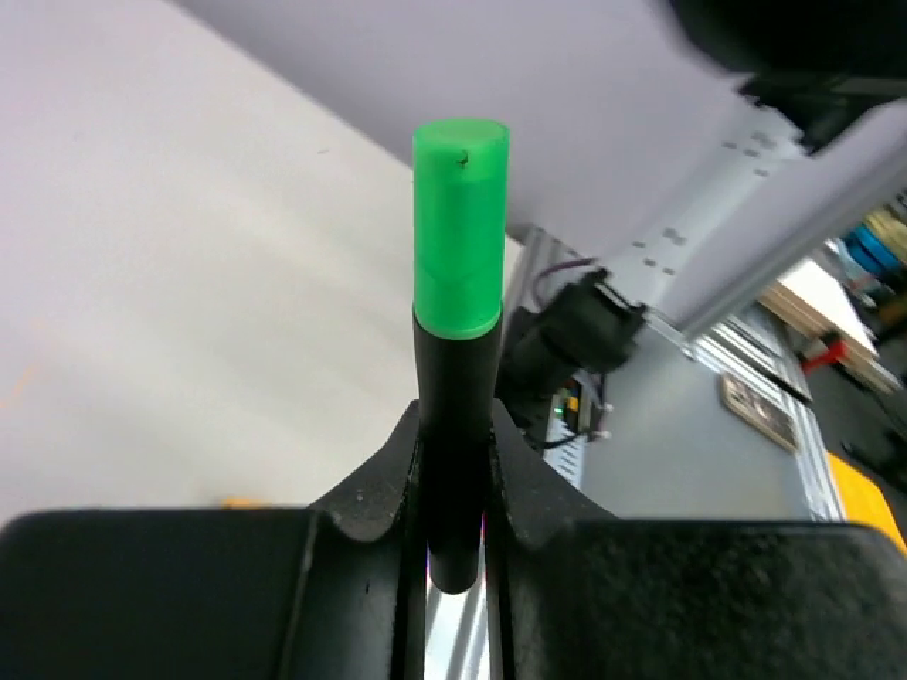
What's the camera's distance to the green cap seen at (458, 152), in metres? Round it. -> The depth is 0.08 m.
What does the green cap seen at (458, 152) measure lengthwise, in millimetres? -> Approximately 35 mm.
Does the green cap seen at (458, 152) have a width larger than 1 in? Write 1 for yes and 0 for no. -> 0
